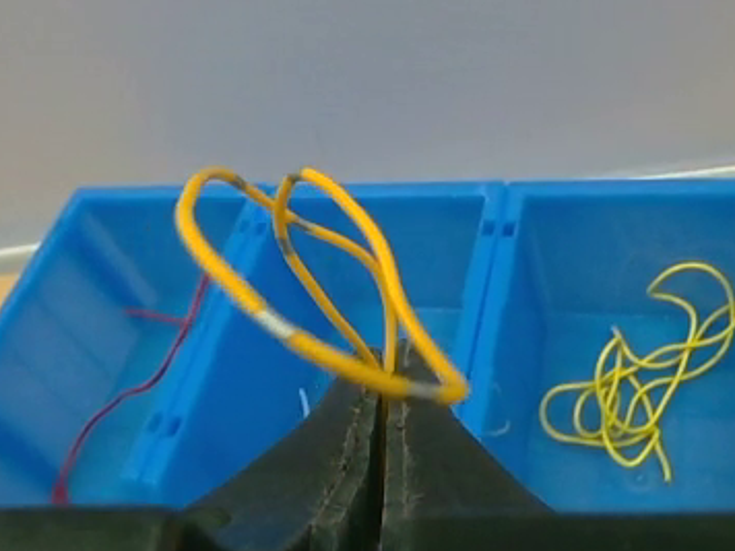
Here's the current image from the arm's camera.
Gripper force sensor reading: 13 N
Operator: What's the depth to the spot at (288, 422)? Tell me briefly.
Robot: Approximately 0.525 m.
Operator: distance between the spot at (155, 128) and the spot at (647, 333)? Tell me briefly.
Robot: Somewhere around 0.387 m.
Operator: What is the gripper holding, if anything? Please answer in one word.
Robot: Cable
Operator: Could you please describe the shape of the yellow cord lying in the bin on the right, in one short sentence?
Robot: It is a loose tangle of curved loops.
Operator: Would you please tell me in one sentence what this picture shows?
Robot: A dark gripper holds a looped orange-yellow cable in front of blue bins, with a red cable in the left bin and a tangled yellow one in the right bin.
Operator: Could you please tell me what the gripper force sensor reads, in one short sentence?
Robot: The gripper force sensor reads 13 N.
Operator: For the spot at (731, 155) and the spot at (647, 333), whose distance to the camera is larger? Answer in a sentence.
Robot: My answer is the spot at (731, 155).
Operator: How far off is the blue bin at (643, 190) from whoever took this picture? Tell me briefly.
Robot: Somewhere near 0.431 m.
